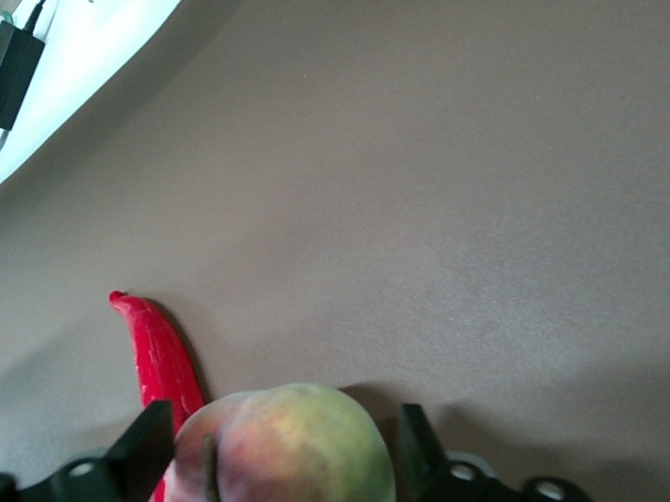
- lateral correction for the peach near (295,457): right by 3 millimeters
